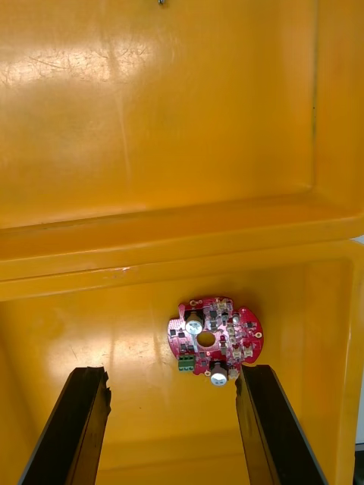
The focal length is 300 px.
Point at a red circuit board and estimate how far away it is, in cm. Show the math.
Position in the image: (235, 336)
Edges: (169, 332), (263, 340)
Size in the image = sqrt((263 - 169)^2 + (340 - 332)^2) = 94 px
True size ≈ 9.0 cm
Depth = focal length * true size / size in the image = 300 * 9.0 / 94 = 28.7 cm
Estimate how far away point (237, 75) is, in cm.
22.2
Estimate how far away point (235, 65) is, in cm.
22.0
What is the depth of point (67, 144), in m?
0.235
